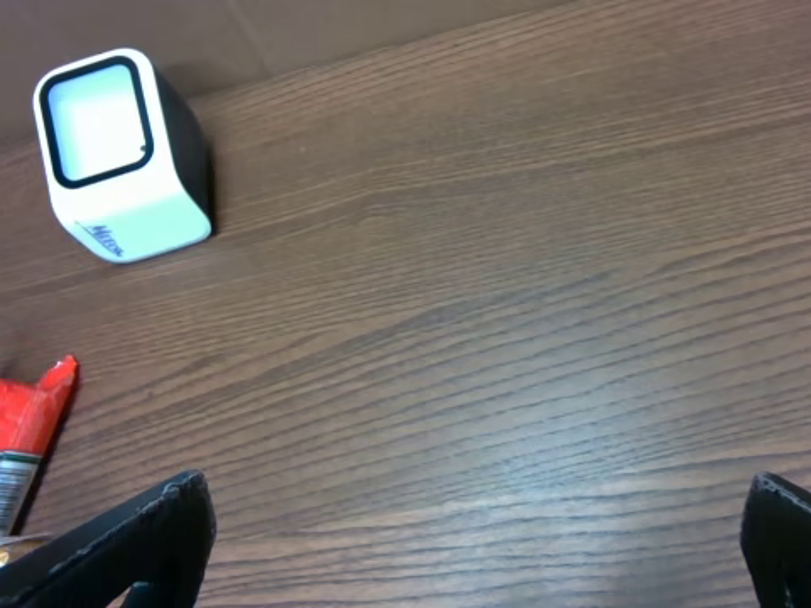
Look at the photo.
To center the gripper on the red-wrapped spaghetti packet, go left or right?
left
Advance the TCP 4 inches along its approach direction: would it remain short of the red-wrapped spaghetti packet?
yes
